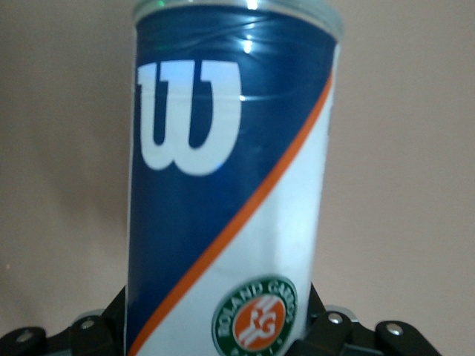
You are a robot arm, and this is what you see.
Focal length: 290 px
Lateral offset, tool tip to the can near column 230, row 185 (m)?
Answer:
right by 0.008
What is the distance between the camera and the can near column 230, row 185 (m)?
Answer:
0.080
